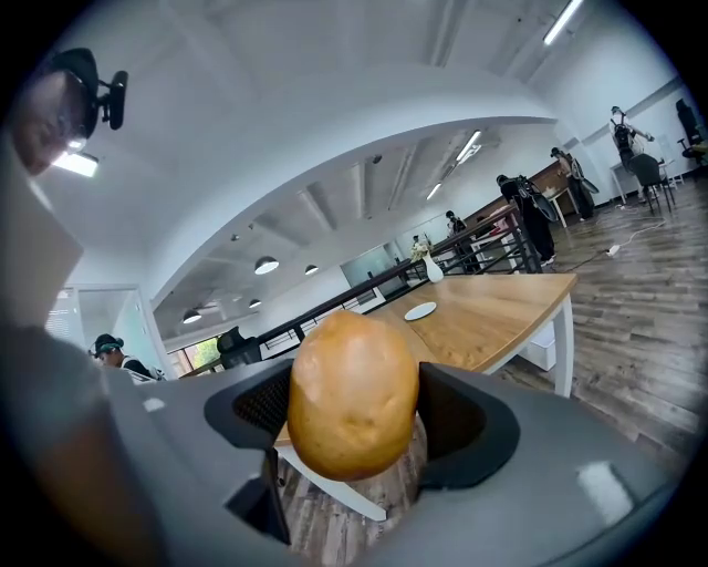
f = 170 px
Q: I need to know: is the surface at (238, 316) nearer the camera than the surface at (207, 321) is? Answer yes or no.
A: No
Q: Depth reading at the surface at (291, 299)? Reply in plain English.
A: 704 centimetres or so.
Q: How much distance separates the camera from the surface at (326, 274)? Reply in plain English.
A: 715 centimetres, roughly.
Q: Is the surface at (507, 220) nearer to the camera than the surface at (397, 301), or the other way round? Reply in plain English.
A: It looks like the surface at (397, 301) is nearer.
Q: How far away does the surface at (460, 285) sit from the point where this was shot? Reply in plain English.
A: I'd estimate 79 centimetres.
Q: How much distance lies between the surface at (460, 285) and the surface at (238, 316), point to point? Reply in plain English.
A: The distance is about 705 centimetres.
